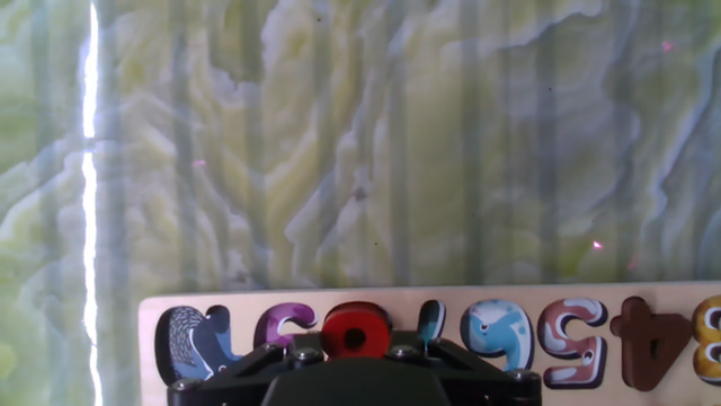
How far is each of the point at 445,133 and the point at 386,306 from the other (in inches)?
3.75

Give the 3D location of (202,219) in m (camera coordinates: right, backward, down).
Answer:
(-0.087, -0.275, 0.011)

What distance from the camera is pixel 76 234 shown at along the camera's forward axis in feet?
0.914

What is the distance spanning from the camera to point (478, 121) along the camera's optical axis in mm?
265

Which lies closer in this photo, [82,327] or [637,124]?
[637,124]

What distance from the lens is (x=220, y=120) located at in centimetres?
27.2

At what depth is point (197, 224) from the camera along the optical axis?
0.275m

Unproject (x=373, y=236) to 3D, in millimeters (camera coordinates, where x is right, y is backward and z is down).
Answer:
(5, -271, 20)

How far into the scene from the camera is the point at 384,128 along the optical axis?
26.8 centimetres

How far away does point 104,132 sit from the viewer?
275mm

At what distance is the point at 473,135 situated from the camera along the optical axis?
266mm

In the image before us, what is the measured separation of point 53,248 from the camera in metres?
0.280

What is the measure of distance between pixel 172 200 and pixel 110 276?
55 mm

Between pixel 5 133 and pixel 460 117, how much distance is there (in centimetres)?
24.6

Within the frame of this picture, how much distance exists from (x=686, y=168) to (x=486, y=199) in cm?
10.2

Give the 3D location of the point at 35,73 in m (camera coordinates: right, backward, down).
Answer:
(-0.177, -0.276, -0.067)

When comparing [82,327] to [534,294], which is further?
[82,327]

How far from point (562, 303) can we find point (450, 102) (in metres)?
0.118

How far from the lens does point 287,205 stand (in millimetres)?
272

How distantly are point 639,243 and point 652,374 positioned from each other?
0.066 meters
